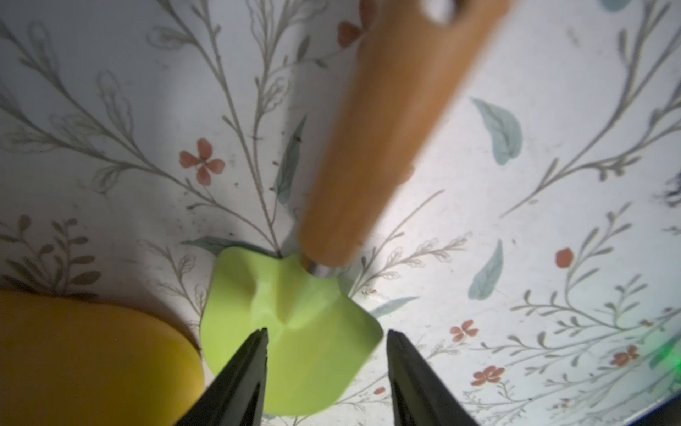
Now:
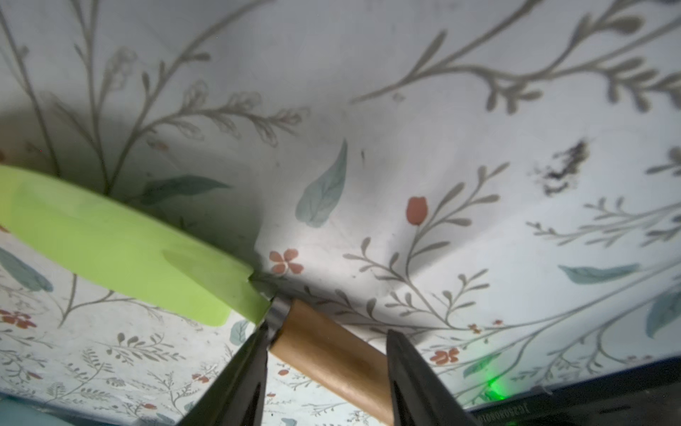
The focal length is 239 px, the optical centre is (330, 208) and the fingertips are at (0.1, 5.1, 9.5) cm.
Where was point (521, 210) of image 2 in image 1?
[654, 224]
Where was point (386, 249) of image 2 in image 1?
[545, 292]
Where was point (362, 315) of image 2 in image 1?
[534, 348]
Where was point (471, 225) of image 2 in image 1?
[614, 249]
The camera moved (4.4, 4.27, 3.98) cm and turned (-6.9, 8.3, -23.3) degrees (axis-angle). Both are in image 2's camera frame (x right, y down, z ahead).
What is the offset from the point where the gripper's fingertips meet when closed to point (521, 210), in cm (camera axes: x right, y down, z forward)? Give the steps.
In image 1: (654, 224)
Lens distortion: small
Without the rotation = (654, 224) rotated by (6.9, -8.3, 23.3) degrees = (545, 294)
Parallax in y = 294 - 210 = 84 px
Pixels from centre = 294 - 208 = 86 px
Depth = (focal length * move down - pixels from centre * move ahead) / parallax = (239 * 4.27 - 86 * 3.98) / 84 = (1020.53 - 342.28) / 84 = 678.25 / 84 = 8.1 cm
Right of the camera = (x - centre x) * depth / focal length = (521 - 330) * 8.1 / 239 = 6.5 cm
Down from the camera = (y - centre y) * depth / focal length = (210 - 208) * 8.1 / 239 = 0.1 cm
From the fingertips = (right, down, depth) - fingertips = (6.5, 0.1, 8.1) - (0.1, 5.1, 9.5) = (6.4, -5.0, -1.4) cm
If I closed now, would that point be between the fingertips? no
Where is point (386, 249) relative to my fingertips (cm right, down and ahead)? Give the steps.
In image 1: (545, 292)
Lens distortion: small
Without the rotation = (545, 292) rotated by (6.9, -8.3, 23.3) degrees = (445, 315)
Parallax in y = 315 - 249 = 66 px
Pixels from centre = 315 - 208 = 107 px
Depth = (focal length * move down - pixels from centre * move ahead) / parallax = (239 * 4.27 - 107 * 3.98) / 66 = (1020.53 - 425.86) / 66 = 594.67 / 66 = 9.0 cm
Right of the camera = (x - centre x) * depth / focal length = (386 - 330) * 9.0 / 239 = 2.1 cm
Down from the camera = (y - centre y) * depth / focal length = (249 - 208) * 9.0 / 239 = 1.5 cm
From the fingertips = (right, down, depth) - fingertips = (2.1, 1.5, 9.0) - (0.1, 5.1, 9.5) = (2.0, -3.6, -0.5) cm
If I closed now, would that point be between the fingertips? no
